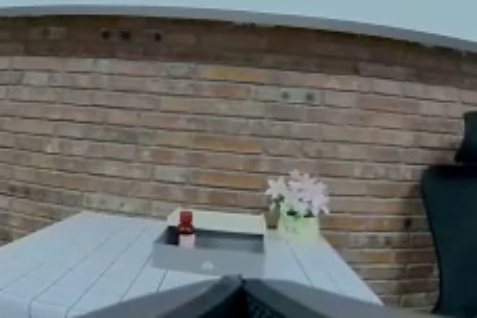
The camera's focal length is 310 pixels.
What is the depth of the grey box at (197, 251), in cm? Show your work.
True span ≈ 22.9 cm
Edge pixels: (154, 248), (265, 257)
Span in pixels = √((265 − 154)² + (257 − 248)²) = 111 px
Depth = focal length × true span ÷ span in pixels = 310 × 22.9 ÷ 111 = 64.0 cm
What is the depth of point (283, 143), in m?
1.029
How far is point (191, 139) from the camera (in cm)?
103.4
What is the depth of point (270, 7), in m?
0.913
